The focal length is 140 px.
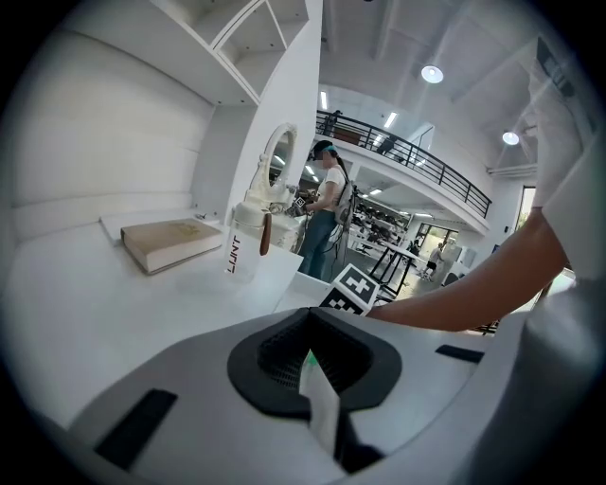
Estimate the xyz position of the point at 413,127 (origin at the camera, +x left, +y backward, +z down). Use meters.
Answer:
(-3.626, -3.335, -3.824)

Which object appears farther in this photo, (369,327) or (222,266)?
(222,266)

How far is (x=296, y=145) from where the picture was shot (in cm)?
153.8

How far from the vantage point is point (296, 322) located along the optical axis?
0.284 ft

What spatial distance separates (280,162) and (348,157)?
3014mm

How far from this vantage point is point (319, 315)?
0.297ft

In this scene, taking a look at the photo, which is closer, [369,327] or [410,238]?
[369,327]

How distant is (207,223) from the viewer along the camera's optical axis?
493 mm

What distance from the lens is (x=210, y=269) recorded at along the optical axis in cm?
28.6

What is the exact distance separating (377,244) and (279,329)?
4.697 m

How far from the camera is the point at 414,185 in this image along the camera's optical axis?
3.476 m

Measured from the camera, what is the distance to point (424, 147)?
3.498m

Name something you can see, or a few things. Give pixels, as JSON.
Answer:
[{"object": "thin white slip", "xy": [319, 403]}]

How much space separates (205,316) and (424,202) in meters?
6.057

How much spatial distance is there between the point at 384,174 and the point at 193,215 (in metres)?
4.493

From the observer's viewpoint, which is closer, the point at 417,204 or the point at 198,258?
the point at 198,258

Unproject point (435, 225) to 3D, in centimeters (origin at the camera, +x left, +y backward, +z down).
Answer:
(-483.1, -422.9, -56.7)

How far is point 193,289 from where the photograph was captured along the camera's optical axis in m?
0.216
